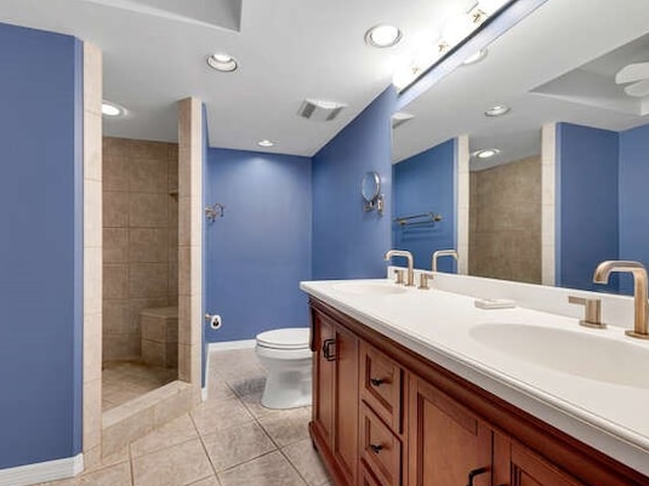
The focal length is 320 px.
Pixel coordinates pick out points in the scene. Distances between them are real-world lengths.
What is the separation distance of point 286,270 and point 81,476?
231 centimetres

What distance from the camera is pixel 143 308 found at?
292 cm

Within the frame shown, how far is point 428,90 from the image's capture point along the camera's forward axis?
1570 millimetres

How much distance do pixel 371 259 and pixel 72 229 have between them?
1.68 meters

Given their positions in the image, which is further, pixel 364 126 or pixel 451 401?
pixel 364 126

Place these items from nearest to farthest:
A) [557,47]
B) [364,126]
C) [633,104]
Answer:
[633,104], [557,47], [364,126]

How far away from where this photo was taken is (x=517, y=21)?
1141mm

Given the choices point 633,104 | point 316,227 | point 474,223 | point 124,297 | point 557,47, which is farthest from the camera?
point 316,227

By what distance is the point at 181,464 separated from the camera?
153 cm

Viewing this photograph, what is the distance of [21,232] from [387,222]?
1.84m

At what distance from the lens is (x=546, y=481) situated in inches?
18.6

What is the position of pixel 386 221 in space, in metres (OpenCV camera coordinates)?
(0.39, -0.14, 2.02)

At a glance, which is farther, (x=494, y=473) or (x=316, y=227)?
(x=316, y=227)

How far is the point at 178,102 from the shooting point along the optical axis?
218 cm

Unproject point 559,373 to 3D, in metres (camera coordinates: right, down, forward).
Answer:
(0.39, 0.22, 0.52)

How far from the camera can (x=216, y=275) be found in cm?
325

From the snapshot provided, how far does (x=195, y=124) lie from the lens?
2.12m

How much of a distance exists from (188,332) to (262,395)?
0.69 meters

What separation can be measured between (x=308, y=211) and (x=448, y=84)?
2272 mm

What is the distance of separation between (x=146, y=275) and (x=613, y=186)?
10.7 ft

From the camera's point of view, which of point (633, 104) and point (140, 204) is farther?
point (140, 204)

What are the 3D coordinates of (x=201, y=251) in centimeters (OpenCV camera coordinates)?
(-84, 6, 219)

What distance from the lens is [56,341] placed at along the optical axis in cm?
144
